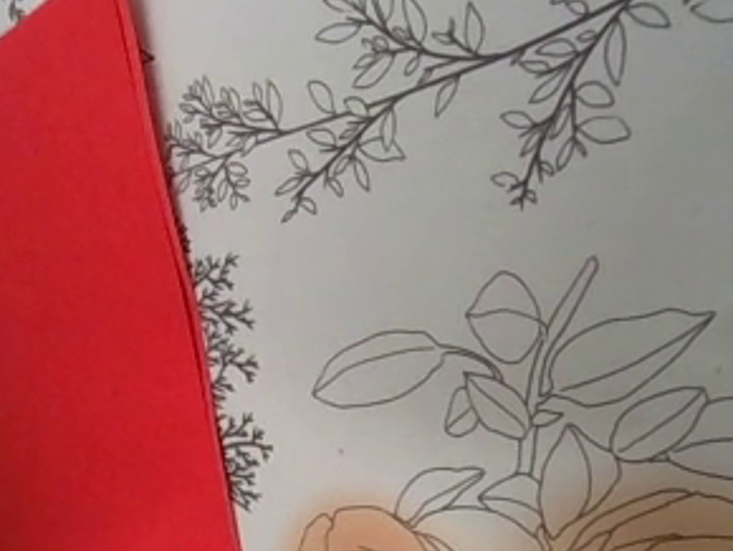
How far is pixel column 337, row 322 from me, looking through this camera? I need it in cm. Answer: about 12.6 cm
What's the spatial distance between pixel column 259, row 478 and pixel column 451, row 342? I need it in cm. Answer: about 3.8 cm
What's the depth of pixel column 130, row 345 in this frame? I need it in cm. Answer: about 14.9 cm
